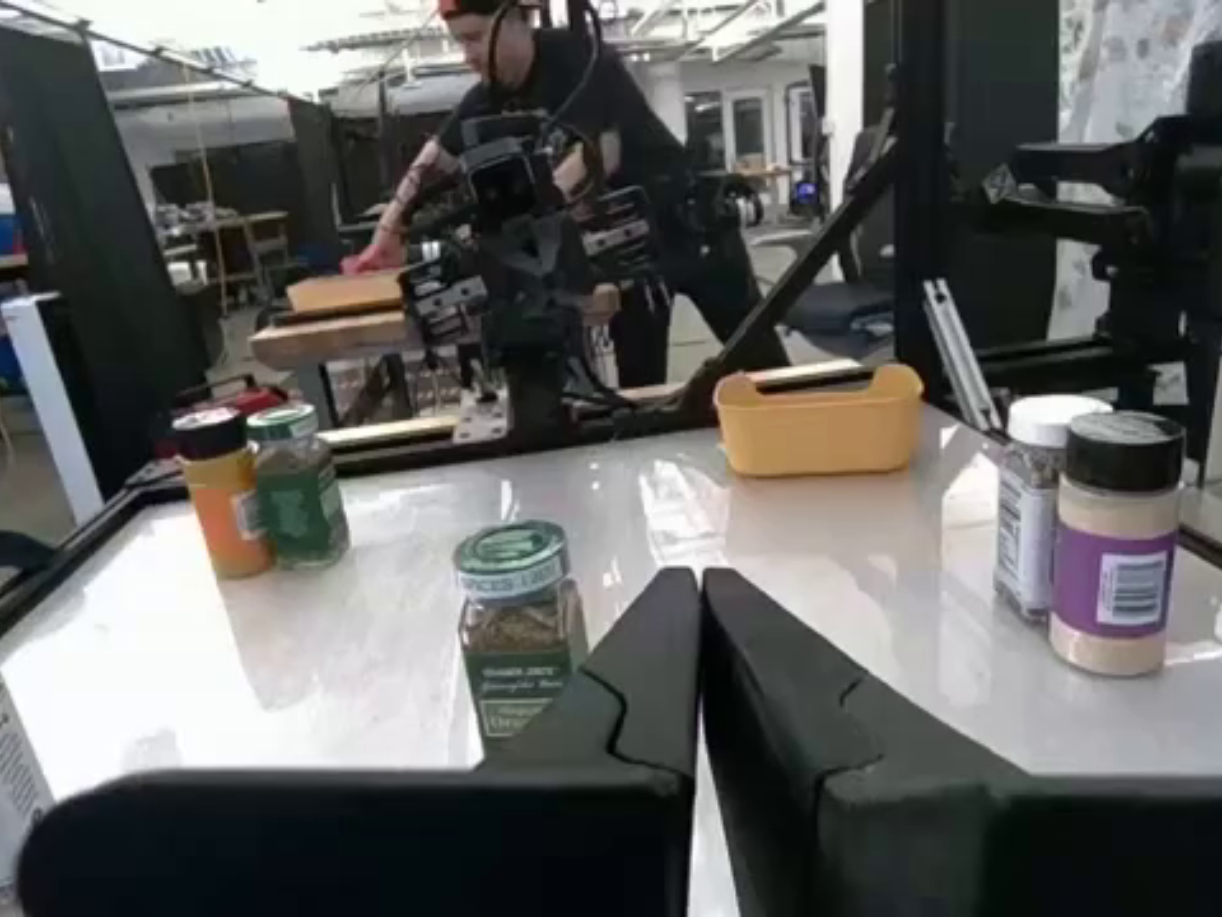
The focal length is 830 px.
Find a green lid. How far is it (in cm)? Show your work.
Position in the image: (512, 556)
Edge pixels: (460, 574), (566, 547)
Size in pixels = sqrt((566 - 460)^2 + (574 - 547)^2) = 109 px
Actual size ≈ 4.0 cm
Depth = focal length * actual size / size in pixels = 830 * 4.0 / 109 = 30.5 cm
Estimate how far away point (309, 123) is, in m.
3.47
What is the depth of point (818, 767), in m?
0.06
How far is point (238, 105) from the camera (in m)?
3.74
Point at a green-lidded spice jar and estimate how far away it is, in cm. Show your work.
Position in the image: (299, 492)
Edge pixels: (279, 409), (314, 565)
Size in pixels = sqrt((314 - 279)^2 + (565 - 409)^2) = 160 px
Actual size ≈ 11.2 cm
Depth = focal length * actual size / size in pixels = 830 * 11.2 / 160 = 58.1 cm
